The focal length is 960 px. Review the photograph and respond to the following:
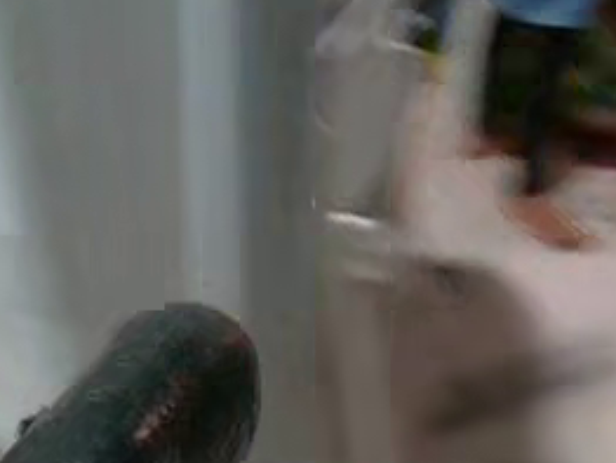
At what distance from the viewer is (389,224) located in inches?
33.91

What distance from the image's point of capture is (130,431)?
0.253 ft

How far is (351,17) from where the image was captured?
0.73 m

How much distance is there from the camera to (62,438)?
0.244 ft

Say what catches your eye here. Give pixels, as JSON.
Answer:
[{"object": "door", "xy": [102, 90]}]

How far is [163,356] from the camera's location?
89 mm

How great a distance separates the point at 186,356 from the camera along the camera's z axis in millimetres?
90
